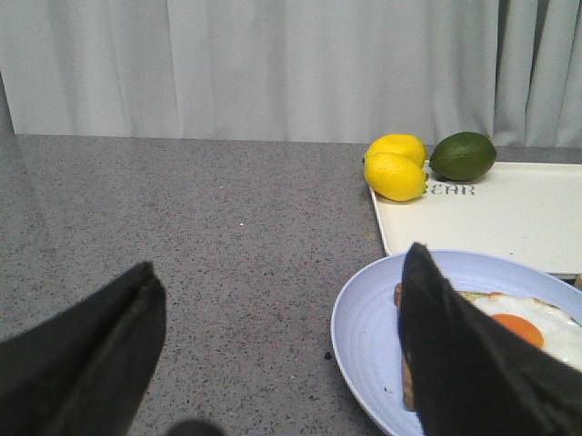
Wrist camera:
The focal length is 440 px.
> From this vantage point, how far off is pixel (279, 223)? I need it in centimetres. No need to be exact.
It's roughly 53cm from the lens.
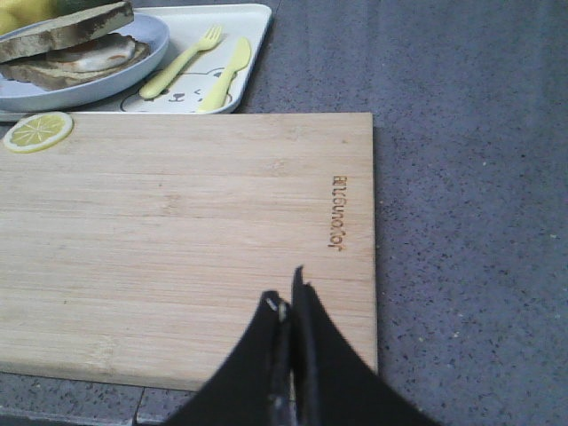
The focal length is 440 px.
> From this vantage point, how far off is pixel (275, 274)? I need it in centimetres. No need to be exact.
It's roughly 26cm from the lens.
